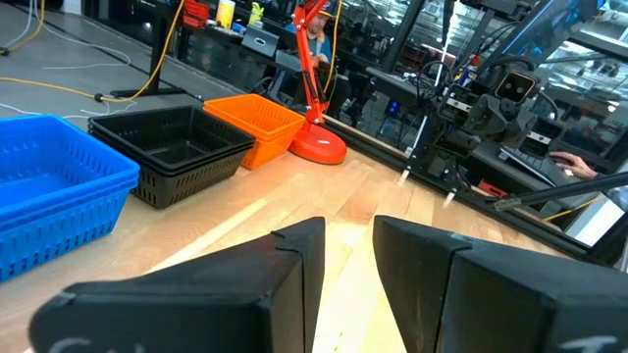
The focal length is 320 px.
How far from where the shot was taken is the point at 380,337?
1.008 feet

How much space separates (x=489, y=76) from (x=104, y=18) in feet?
14.384

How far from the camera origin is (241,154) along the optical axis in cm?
42.1

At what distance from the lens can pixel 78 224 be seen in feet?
0.819

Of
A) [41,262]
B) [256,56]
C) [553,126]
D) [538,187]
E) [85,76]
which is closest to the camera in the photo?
[41,262]

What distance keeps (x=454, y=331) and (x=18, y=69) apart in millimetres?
2993

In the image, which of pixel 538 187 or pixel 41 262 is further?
pixel 538 187

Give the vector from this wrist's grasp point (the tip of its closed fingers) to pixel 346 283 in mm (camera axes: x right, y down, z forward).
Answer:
(23, 97, 243)

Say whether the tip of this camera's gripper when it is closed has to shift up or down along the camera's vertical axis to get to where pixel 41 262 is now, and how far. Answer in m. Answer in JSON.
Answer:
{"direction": "down", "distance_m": 0.046}

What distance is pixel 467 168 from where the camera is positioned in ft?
3.001

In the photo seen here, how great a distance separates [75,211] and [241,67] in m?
3.398

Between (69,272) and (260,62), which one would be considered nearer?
(69,272)

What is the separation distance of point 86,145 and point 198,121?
186 millimetres

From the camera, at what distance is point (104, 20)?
3.575 meters

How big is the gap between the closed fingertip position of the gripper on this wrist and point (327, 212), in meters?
0.359

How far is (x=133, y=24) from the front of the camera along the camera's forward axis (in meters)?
3.478

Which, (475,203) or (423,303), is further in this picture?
(475,203)

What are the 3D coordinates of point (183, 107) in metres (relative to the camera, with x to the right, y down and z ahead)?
(-0.186, -0.101, 0.443)

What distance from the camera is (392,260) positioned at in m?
0.085

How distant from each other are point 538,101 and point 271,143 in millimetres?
458

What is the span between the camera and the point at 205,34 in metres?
1.971

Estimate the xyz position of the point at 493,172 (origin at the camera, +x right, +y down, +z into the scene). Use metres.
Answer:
(0.485, -0.021, 0.870)

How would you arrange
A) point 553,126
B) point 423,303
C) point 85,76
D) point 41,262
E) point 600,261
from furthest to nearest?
point 85,76, point 600,261, point 553,126, point 41,262, point 423,303

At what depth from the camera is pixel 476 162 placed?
2.938 ft

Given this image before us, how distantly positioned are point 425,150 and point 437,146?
0.116 ft

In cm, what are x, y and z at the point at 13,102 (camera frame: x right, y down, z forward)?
(-171.0, -43.5, 177.3)

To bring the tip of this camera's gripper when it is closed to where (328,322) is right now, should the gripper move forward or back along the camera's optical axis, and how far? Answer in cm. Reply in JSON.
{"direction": "forward", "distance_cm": 19.2}
